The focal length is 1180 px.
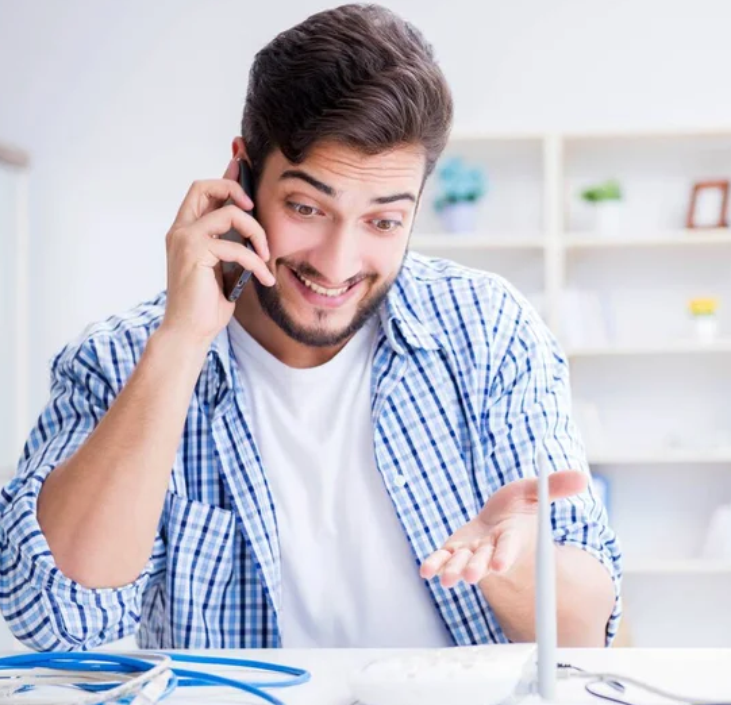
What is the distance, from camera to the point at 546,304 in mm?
3977

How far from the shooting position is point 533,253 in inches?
166

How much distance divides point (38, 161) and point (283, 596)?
11.1 feet

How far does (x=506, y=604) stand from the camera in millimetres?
1333

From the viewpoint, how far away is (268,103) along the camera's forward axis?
146cm

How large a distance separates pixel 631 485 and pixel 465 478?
2.85m

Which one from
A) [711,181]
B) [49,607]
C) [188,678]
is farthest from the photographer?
[711,181]

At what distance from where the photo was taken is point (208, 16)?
4.40m

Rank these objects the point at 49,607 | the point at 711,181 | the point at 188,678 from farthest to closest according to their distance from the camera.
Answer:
the point at 711,181
the point at 49,607
the point at 188,678

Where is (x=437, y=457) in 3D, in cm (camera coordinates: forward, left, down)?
(146, -9, 13)

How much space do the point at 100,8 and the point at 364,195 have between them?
336cm

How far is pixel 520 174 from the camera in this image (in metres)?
4.26

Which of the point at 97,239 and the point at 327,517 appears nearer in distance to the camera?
the point at 327,517

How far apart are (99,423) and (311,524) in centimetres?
29

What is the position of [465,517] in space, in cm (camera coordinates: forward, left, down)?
(144, -12, 20)

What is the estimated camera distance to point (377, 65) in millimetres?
1420

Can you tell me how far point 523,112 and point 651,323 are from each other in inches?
34.8

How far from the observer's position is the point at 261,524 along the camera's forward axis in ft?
4.63

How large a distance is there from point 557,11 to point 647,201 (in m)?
0.76

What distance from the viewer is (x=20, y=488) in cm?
134

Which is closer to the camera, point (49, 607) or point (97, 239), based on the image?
point (49, 607)

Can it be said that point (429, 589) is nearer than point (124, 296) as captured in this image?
Yes

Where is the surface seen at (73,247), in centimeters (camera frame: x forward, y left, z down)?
(441, 109, -39)
